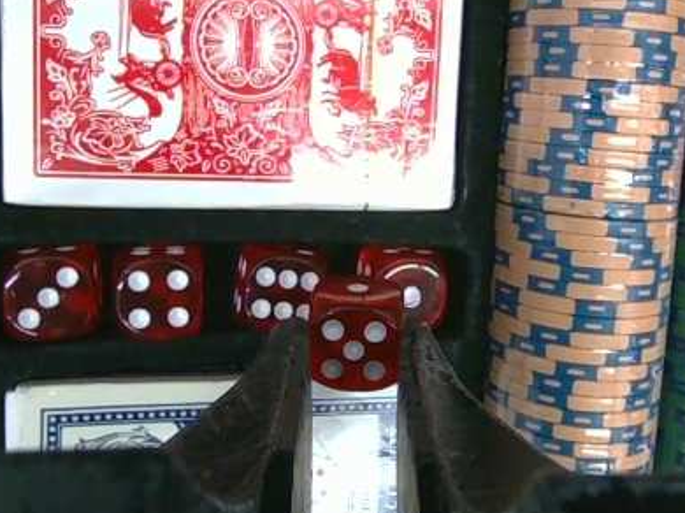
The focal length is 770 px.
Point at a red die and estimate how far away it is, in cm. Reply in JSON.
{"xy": [51, 276], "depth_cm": 14.7}
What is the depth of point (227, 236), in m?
0.156
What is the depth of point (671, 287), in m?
0.178
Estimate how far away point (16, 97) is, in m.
0.141
